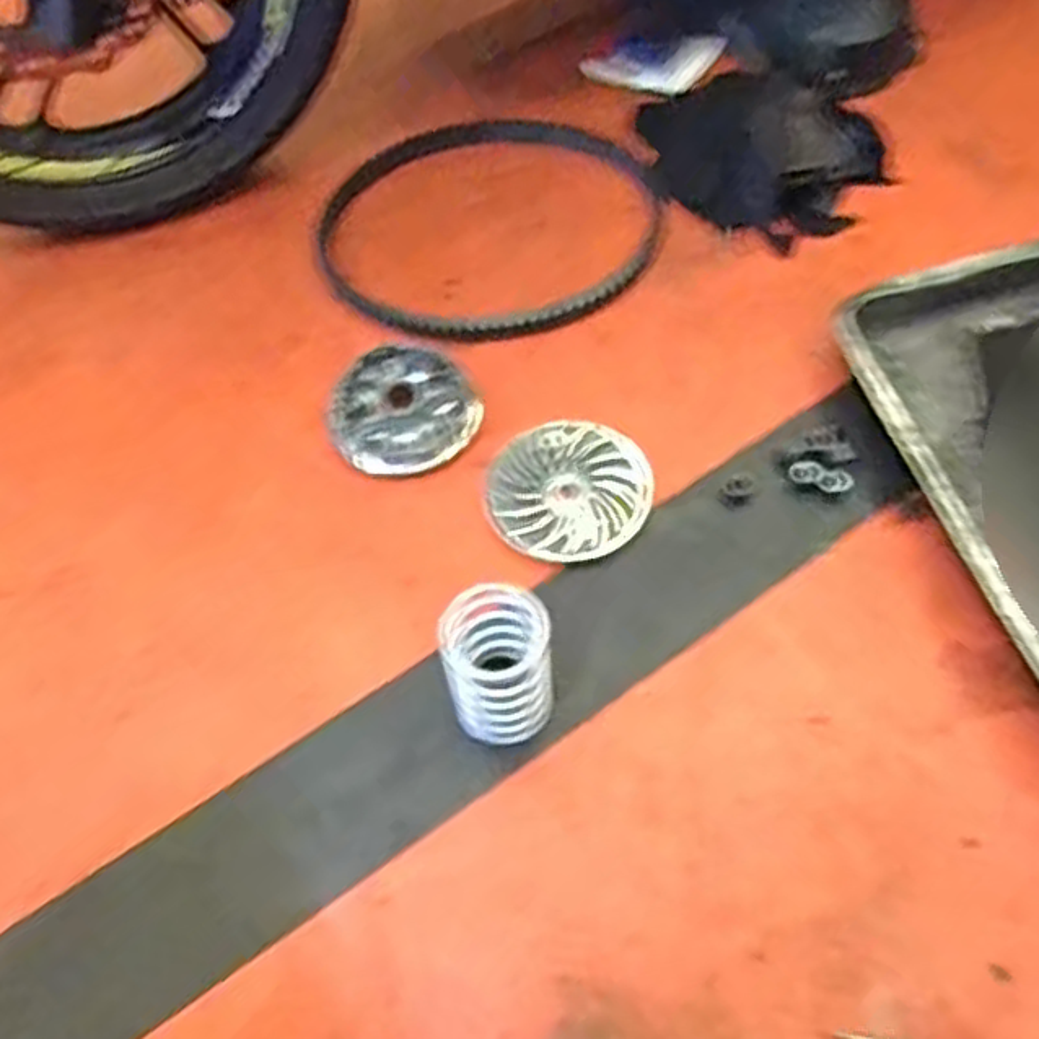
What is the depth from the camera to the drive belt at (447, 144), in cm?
85.1
